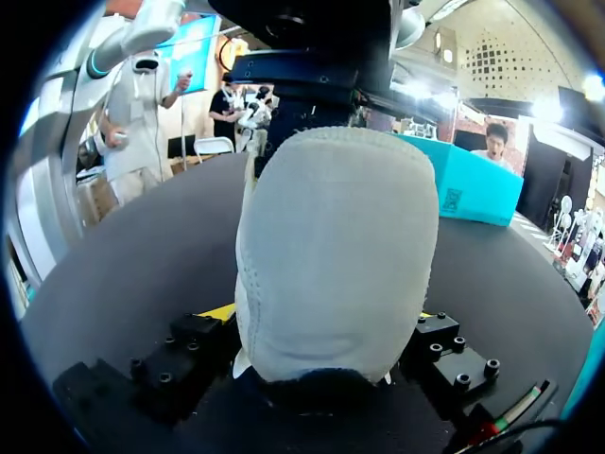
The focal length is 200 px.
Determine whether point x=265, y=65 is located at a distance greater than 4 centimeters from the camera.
Yes
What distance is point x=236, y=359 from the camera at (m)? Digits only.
0.073
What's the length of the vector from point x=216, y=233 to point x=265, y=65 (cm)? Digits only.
19.8
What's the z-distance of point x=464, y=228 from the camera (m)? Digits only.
0.302
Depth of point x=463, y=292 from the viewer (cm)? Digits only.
16.0
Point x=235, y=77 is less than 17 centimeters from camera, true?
Yes
